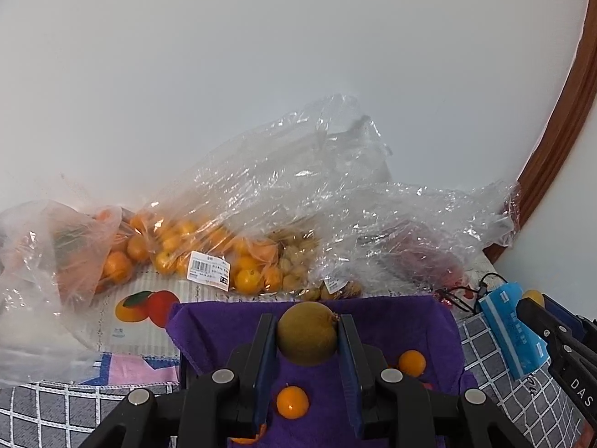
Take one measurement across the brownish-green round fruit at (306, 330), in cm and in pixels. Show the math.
True size ≈ 2.8 cm
Opposite edges: (306, 301), (306, 366)
Apparent size = 366 - 301 = 65 px
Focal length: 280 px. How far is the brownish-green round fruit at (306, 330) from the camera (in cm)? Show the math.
Distance from the camera = focal length · true size / apparent size = 280 · 2.8 / 65 = 12.1 cm
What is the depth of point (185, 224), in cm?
30.7
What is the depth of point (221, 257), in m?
0.318
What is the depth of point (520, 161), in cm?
45.7
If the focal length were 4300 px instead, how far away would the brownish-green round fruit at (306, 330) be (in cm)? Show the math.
Distance from the camera = focal length · true size / apparent size = 4300 · 2.8 / 65 = 185.2 cm
